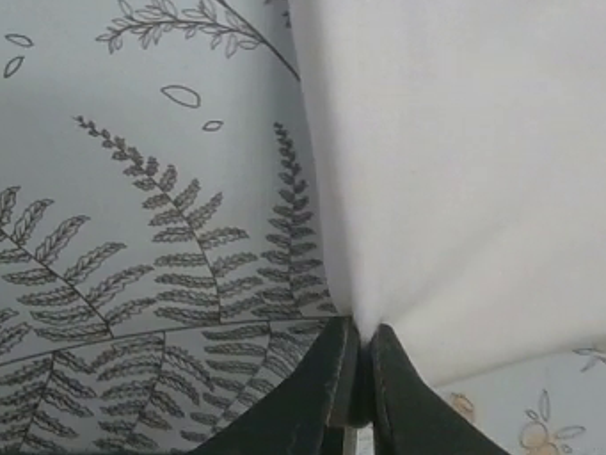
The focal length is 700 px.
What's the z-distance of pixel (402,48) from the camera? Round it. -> 16cm
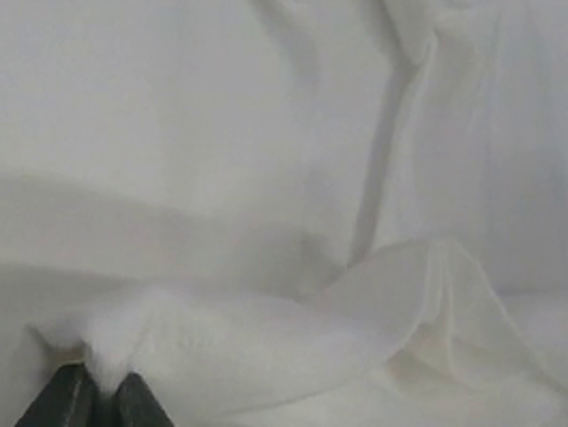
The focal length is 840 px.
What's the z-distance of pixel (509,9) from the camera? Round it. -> 29cm
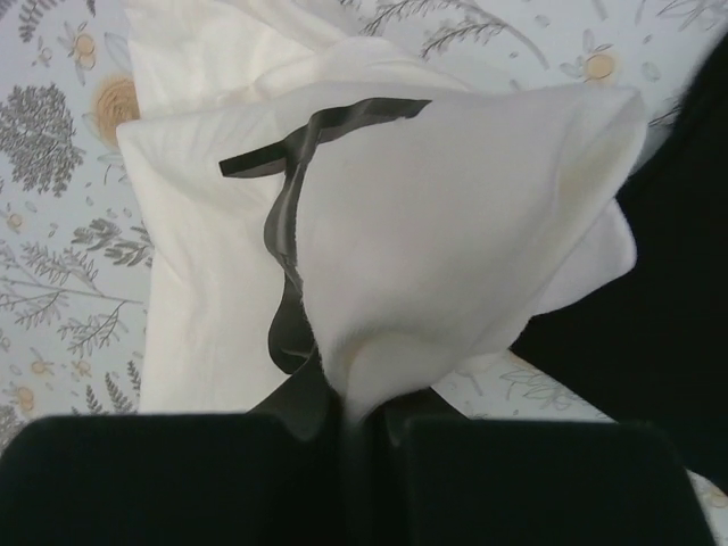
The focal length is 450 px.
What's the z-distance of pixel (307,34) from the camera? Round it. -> 22cm
